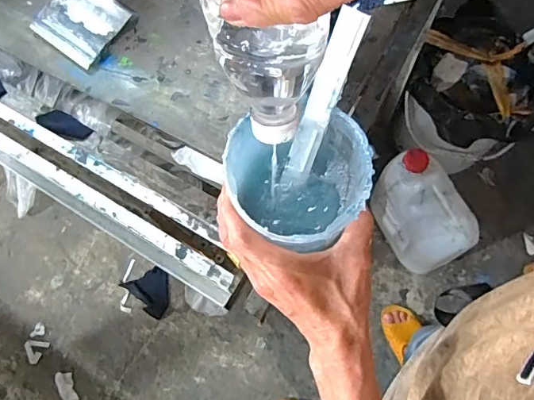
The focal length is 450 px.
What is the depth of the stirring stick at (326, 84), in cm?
34.4
